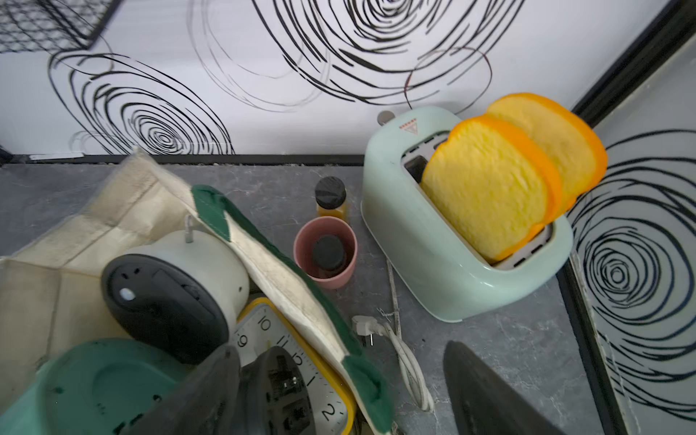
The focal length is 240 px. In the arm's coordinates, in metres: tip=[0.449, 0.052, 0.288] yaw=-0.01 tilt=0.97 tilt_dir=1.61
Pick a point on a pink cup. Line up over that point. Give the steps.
Pink cup: at (324, 225)
Going straight down, the gripper lands at: (348, 357)
Error right in the image ≈ -0.035 m
Error up in the image ≈ 0.142 m
Image right, in the arm's axes = (cos(yaw), sin(yaw)) = (cos(-0.01), sin(-0.01)) = (1.000, -0.010)
Image up, in the arm's axes = (-sin(yaw), cos(yaw)) = (0.010, 1.000)
Move = error right × image right + error up × image up = -0.035 × (1.000, -0.010) + 0.142 × (0.010, 1.000) = (-0.034, 0.142) m
New position = tip + move = (0.449, 0.052) + (-0.034, 0.142) = (0.415, 0.194) m
Distance to move = √((-0.034)² + 0.142²) = 0.146 m
Lined up to begin with (within 0.02 m)? 0.146 ≥ 0.02, so no
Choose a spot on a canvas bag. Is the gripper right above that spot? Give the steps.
Canvas bag: at (54, 313)
Going straight down, the gripper lands at: (348, 357)
Error right in the image ≈ -0.229 m
Error up in the image ≈ 0.027 m
Image right, in the arm's axes = (cos(yaw), sin(yaw)) = (cos(-0.01), sin(-0.01)) = (1.000, -0.010)
Image up, in the arm's axes = (-sin(yaw), cos(yaw)) = (0.010, 1.000)
Move = error right × image right + error up × image up = -0.229 × (1.000, -0.010) + 0.027 × (0.010, 1.000) = (-0.229, 0.029) m
New position = tip + move = (0.449, 0.052) + (-0.229, 0.029) = (0.220, 0.081) m
Distance to move = √((-0.229)² + 0.029²) = 0.231 m
Lined up (within 0.02 m)? 0.231 ≥ 0.02, so no
